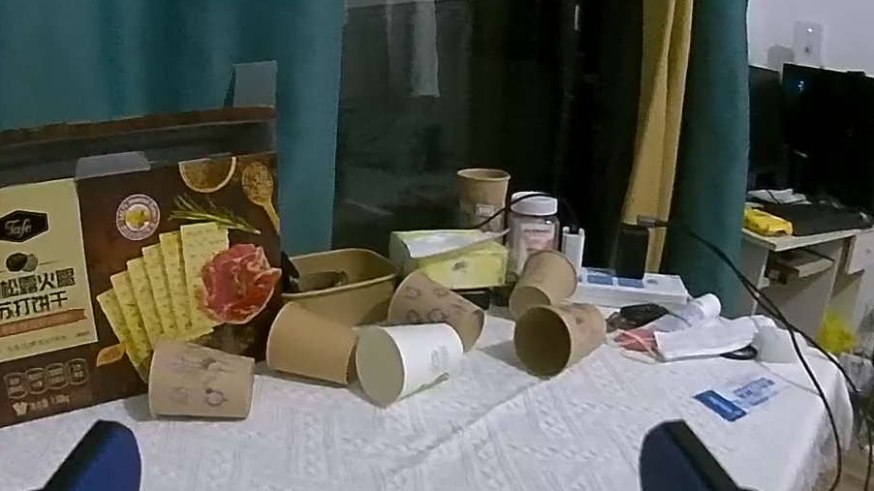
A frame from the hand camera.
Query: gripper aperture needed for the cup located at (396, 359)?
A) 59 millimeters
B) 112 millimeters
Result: A
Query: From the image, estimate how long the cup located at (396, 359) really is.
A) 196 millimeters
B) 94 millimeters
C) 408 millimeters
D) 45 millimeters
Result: B
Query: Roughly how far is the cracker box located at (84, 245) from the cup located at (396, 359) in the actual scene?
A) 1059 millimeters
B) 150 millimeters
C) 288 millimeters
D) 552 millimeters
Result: C
